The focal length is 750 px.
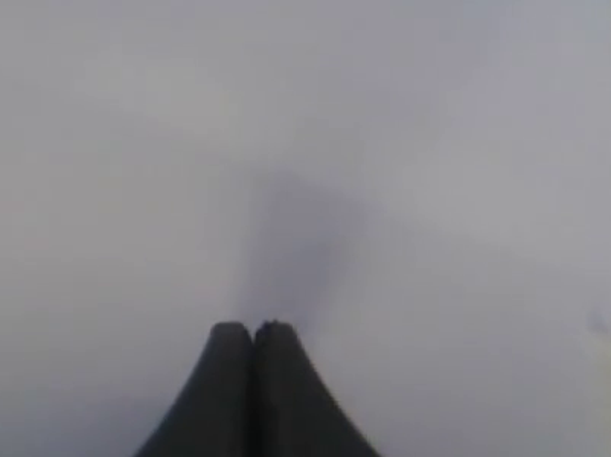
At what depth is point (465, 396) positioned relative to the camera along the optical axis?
0.15 m

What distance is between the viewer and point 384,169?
5.97 inches

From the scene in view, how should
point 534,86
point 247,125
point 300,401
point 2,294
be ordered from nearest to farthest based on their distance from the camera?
point 300,401 < point 2,294 < point 247,125 < point 534,86

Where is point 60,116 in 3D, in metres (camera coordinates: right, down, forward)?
(-0.045, -0.021, 0.134)

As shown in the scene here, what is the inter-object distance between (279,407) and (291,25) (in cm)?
8.9

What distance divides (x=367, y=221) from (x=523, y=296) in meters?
0.04

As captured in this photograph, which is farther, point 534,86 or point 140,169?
point 534,86

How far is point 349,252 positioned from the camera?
145mm

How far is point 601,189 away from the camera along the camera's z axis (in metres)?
0.17

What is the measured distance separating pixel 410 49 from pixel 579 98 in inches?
1.58

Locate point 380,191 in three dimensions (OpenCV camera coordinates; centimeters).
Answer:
(1.5, -0.7, 15.0)

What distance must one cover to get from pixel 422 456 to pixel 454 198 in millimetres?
50

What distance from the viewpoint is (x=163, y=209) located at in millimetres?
136

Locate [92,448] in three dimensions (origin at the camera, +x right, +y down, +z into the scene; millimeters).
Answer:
(-35, 36, 124)

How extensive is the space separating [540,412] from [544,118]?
6.1cm

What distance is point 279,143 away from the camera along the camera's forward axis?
146mm

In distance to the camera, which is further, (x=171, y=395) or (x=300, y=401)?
(x=171, y=395)

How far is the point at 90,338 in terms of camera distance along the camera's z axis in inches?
5.00

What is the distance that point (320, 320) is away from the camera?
0.461 feet

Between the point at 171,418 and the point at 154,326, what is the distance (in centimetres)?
4.5

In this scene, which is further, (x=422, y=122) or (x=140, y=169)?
(x=422, y=122)

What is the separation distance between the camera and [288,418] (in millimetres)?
89

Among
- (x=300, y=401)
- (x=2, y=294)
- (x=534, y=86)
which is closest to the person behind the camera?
(x=300, y=401)
